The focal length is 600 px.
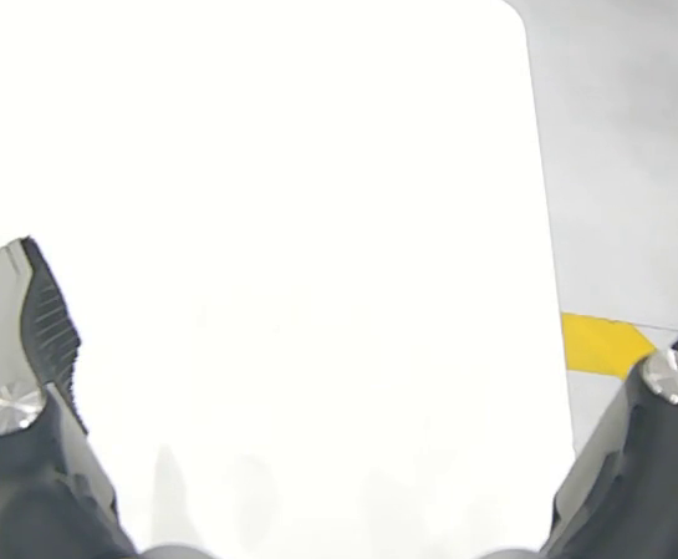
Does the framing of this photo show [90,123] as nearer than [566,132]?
Yes

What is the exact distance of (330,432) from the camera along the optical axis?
26.3 cm

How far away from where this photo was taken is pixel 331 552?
246 millimetres

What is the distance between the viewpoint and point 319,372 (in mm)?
273

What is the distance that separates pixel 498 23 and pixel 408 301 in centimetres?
22.3

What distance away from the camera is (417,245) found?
30.6 centimetres

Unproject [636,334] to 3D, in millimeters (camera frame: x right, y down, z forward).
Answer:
(509, 98, 1015)

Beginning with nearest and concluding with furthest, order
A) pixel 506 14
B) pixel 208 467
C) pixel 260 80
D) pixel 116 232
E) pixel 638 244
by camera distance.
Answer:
1. pixel 208 467
2. pixel 116 232
3. pixel 260 80
4. pixel 506 14
5. pixel 638 244

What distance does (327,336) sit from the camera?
0.918 ft

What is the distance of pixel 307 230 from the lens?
300 millimetres

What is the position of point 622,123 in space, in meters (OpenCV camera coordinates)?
(0.603, -0.329, 1.211)

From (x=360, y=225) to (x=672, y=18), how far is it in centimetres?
153.3

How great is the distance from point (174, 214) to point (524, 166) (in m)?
0.196

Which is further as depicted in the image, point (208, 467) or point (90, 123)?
point (90, 123)

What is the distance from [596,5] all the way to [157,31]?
1.394m

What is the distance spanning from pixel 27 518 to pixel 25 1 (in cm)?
35.5

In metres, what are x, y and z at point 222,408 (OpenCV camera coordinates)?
(-0.050, 0.054, 0.261)

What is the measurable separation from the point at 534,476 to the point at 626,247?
0.934 meters

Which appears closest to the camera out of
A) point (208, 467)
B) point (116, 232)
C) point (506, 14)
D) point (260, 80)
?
point (208, 467)

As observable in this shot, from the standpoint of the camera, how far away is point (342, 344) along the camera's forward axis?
0.279 metres

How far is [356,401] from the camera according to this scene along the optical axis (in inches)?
10.63

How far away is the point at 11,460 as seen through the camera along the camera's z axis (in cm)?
8.1
